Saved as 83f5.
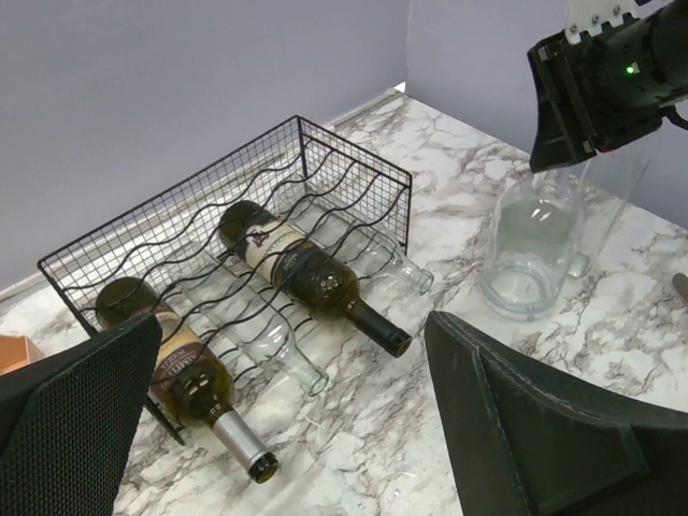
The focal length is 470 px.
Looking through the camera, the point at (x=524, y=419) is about 8.5 centimeters away.
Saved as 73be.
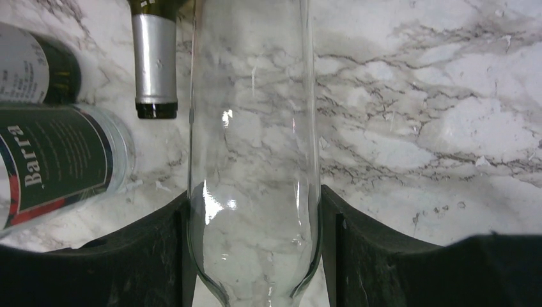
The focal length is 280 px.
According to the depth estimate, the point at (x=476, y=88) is 20.8 centimeters from the camera.
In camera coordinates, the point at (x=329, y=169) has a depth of 23.6 centimeters.
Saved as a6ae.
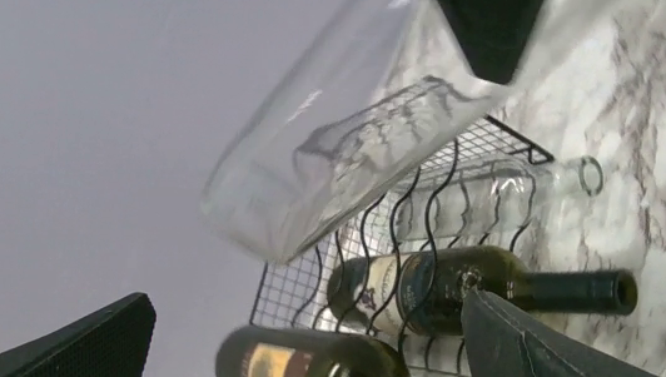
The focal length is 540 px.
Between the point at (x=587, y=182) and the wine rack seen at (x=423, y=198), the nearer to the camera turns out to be the point at (x=587, y=182).
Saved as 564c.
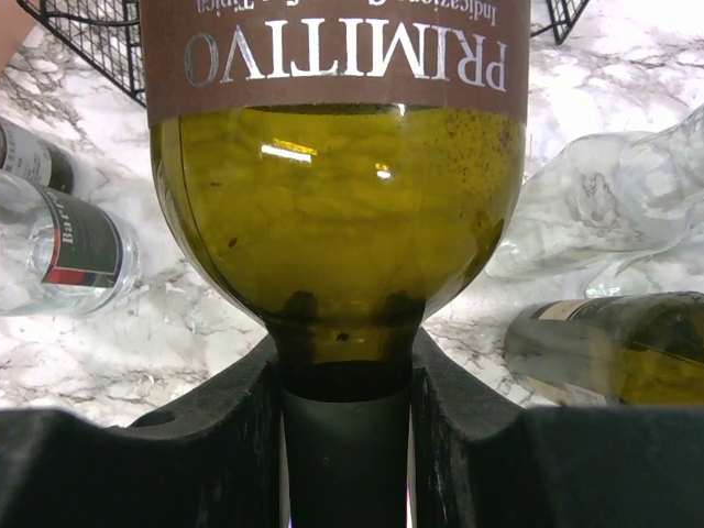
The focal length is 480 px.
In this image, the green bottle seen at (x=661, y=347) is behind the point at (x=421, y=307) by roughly 9.1 centimeters.
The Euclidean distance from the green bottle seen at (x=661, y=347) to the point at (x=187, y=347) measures 33.8 centimeters.
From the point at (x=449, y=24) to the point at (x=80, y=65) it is 45.5 centimeters.
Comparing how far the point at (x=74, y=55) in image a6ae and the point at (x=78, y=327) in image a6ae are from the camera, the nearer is the point at (x=78, y=327) in image a6ae.
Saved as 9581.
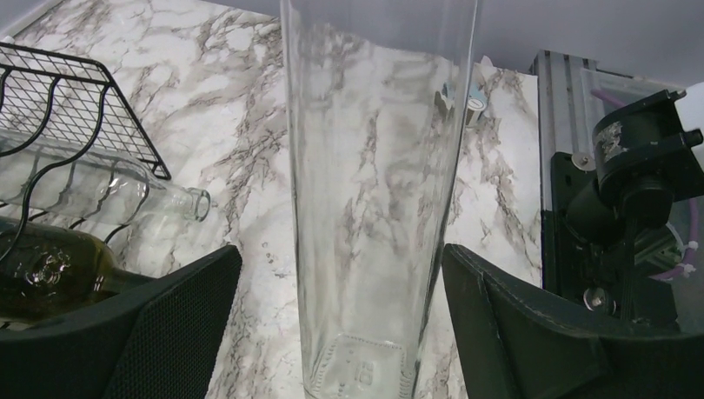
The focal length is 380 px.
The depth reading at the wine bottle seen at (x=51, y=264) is 26.8 centimeters.
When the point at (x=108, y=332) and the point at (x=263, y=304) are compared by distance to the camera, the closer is the point at (x=108, y=332).
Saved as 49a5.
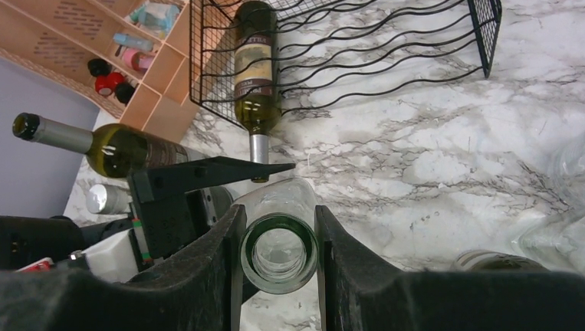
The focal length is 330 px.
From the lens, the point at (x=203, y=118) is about 62.3 centimeters away.
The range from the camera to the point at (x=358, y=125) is 49.8 centimeters.
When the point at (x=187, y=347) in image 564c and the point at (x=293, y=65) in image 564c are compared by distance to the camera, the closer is the point at (x=293, y=65) in image 564c.
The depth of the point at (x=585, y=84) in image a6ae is 47.3 centimeters.
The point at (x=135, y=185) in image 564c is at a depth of 41.7 centimeters.
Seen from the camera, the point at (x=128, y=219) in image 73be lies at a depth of 27.8 centimeters.
